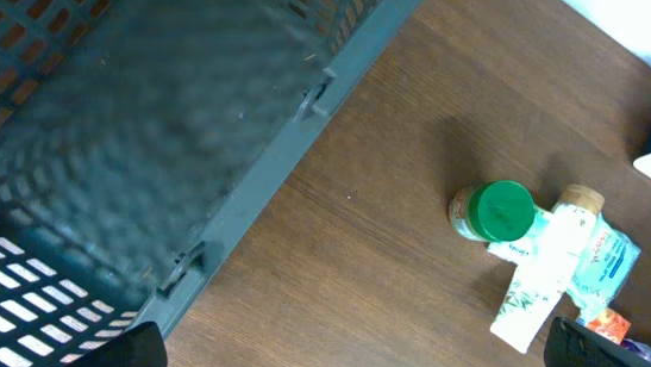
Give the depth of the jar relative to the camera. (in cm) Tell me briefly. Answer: Approximately 40.5 centimetres.
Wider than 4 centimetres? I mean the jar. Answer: yes
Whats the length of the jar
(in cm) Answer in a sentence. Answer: It's about 9.5 centimetres long.
